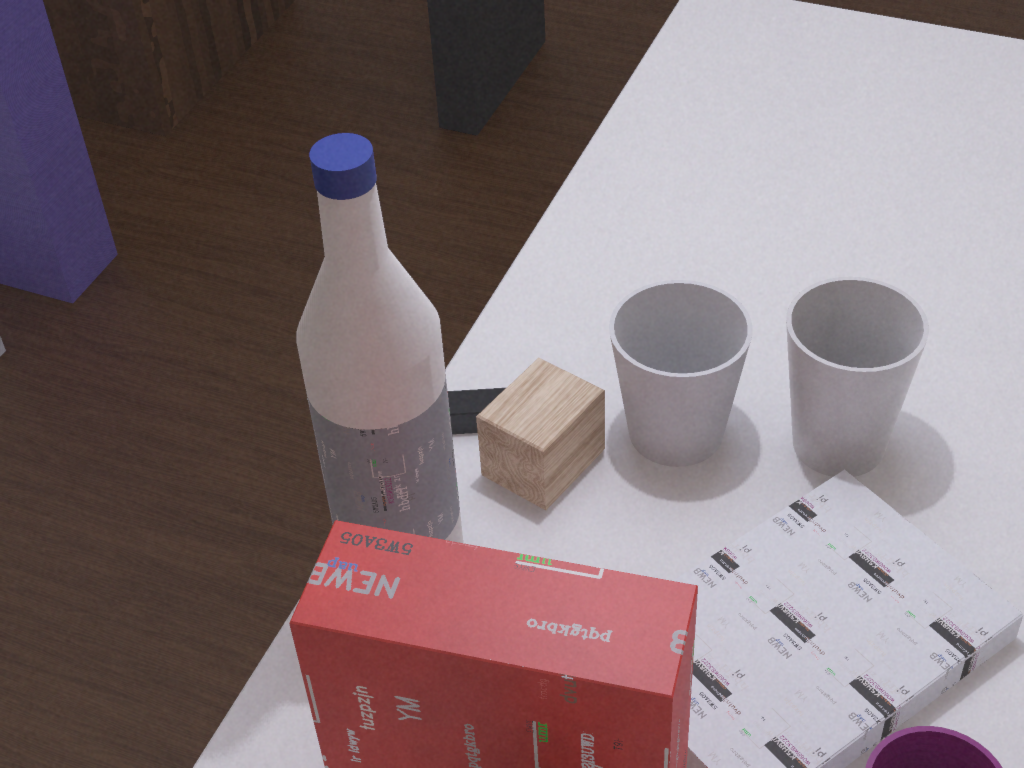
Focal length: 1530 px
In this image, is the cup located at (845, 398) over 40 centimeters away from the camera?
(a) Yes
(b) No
(a) Yes
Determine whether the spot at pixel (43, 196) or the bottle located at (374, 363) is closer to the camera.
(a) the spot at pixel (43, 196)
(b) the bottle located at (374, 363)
(b) the bottle located at (374, 363)
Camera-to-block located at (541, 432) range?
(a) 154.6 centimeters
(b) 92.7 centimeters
(b) 92.7 centimeters
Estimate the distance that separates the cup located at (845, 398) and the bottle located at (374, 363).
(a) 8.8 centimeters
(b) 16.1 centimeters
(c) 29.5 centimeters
(c) 29.5 centimeters
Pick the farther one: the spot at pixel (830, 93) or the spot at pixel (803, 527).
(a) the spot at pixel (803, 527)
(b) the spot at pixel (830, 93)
(b) the spot at pixel (830, 93)
